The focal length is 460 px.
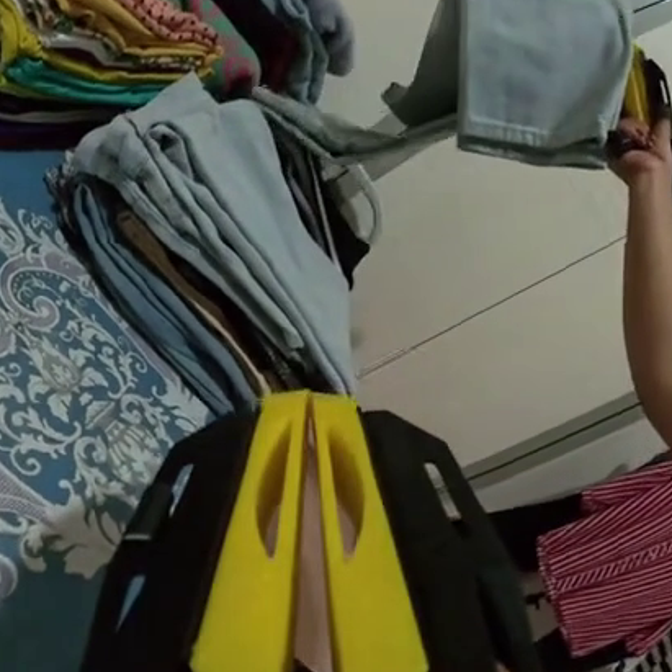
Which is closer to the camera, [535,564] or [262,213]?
[262,213]

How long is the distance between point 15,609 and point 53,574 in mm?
44

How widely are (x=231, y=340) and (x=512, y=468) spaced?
164.5 centimetres

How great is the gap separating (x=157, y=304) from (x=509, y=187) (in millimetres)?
1304

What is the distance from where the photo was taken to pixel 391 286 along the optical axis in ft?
5.344

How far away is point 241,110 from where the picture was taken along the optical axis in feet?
1.886

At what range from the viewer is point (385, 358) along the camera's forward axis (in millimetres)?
1738

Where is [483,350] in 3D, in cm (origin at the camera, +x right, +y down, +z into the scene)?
(54.9, 4.4, 168.0)

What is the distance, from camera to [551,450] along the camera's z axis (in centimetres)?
174.6

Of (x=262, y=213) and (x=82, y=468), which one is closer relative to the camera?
(x=82, y=468)

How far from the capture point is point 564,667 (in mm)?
1301

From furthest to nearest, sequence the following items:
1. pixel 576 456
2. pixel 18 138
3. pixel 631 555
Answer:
pixel 576 456 → pixel 631 555 → pixel 18 138

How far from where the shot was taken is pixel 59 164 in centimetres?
56.3

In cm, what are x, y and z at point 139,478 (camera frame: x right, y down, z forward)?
(-19.5, 13.6, 41.4)

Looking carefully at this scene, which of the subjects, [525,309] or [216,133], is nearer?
[216,133]

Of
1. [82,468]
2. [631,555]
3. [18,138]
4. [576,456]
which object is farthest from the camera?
[576,456]

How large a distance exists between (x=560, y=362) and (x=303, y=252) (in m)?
1.390

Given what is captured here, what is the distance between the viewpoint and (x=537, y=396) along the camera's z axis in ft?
5.588

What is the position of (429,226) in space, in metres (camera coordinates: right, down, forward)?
(0.312, -0.373, 1.534)

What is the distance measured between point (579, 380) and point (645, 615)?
2.993ft

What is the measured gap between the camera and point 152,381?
0.511 meters

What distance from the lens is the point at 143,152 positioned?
1.420ft

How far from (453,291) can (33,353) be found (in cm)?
142.4
